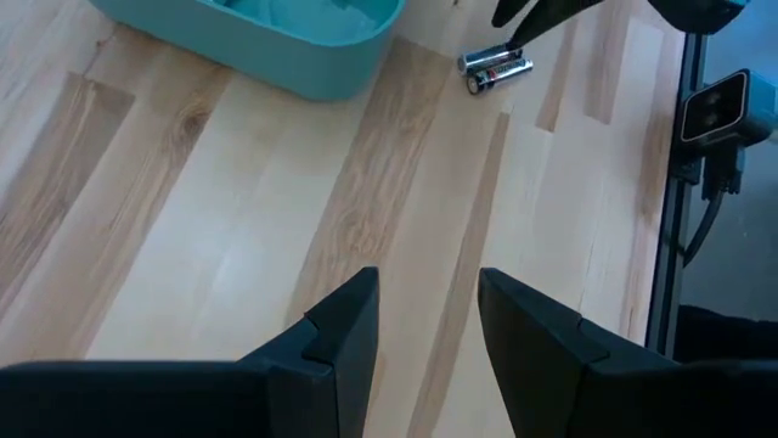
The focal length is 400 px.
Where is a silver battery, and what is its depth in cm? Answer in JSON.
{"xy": [492, 56], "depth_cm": 28.1}
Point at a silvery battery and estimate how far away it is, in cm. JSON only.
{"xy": [481, 80], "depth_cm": 27.7}
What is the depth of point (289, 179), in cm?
24.6
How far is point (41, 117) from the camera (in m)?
0.226
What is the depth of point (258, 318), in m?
0.225
